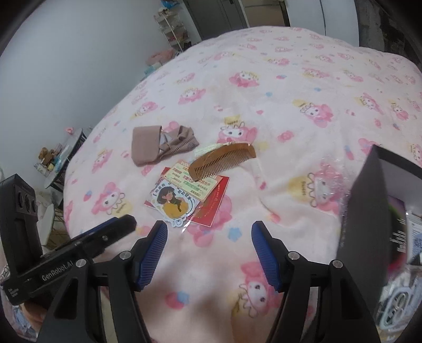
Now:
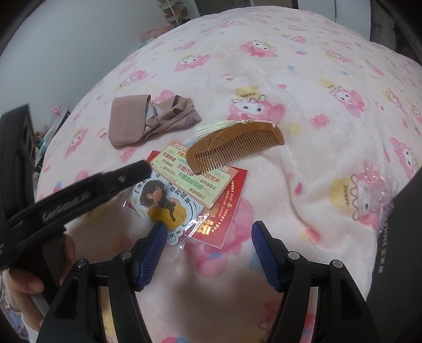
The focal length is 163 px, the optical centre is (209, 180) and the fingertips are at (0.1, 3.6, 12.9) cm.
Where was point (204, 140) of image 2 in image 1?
[200, 158]
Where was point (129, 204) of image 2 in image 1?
[149, 203]
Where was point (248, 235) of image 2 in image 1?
[228, 218]
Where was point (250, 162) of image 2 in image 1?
[231, 171]
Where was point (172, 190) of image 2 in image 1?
[179, 192]
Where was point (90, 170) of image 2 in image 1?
[117, 182]
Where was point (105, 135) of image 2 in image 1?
[128, 156]
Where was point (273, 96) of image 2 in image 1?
[250, 122]
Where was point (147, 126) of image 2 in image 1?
[160, 149]
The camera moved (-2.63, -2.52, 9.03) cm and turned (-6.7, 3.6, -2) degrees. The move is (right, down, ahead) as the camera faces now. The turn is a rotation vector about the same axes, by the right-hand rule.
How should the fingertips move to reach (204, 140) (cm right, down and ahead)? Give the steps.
In image 1: (200, 158)
Lens distortion: too large to triangulate
Estimated depth ≈ 20.0 cm
Right of the camera ≈ -0.6 cm
Down from the camera ≈ -5.1 cm
Offset = (right, down, depth) - fingertips = (-0.6, -5.1, 20.0) - (0.1, 3.6, 12.9) = (-0.7, -8.7, 7.1) cm
Between the fingers? no
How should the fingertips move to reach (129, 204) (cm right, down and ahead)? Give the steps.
In image 1: (149, 203)
Lens distortion: small
With the camera's turn undone = (149, 203) rotated by (6.7, -3.6, 2) degrees = (137, 182)
Disparity in y = 182 - 204 = -22 px
Pixels from centre = 182 - 180 = 2 px
Depth = (focal length × move down - pixels from centre × move ahead) / disparity = (163 × (-2.52) - 2 × 9.03) / (-22) = (-410.76 - 18.06) / (-22) = -428.82 / (-22) = 19.5 cm
Right of the camera ≈ -10.4 cm
Down from the camera ≈ 3.1 cm
Offset = (right, down, depth) - fingertips = (-10.4, 3.1, 19.5) - (0.1, 3.6, 12.9) = (-10.5, -0.5, 6.6) cm
Between the fingers? no
